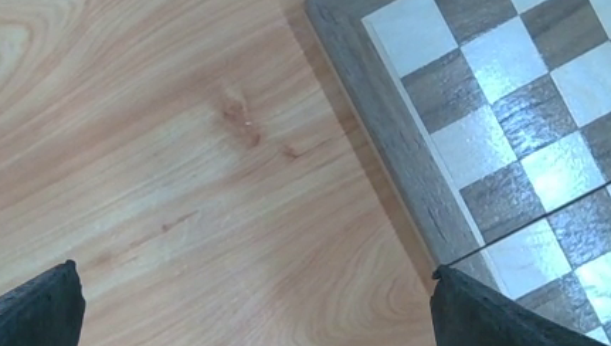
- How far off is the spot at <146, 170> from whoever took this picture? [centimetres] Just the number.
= 31.8
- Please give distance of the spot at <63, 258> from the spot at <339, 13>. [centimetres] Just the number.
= 19.1
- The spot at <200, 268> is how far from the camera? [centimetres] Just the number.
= 31.9
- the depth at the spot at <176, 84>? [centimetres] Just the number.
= 31.8
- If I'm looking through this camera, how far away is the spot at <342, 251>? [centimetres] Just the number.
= 31.9
